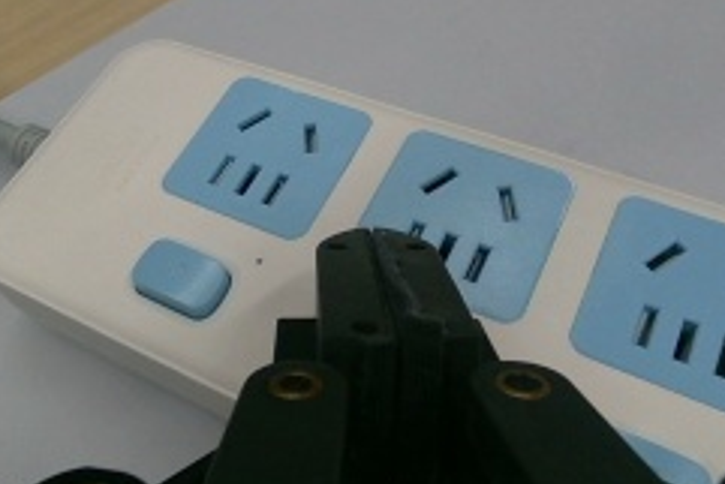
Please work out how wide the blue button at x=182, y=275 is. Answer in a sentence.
It's about 11 mm across.

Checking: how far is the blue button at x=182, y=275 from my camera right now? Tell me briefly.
121 mm from the camera.

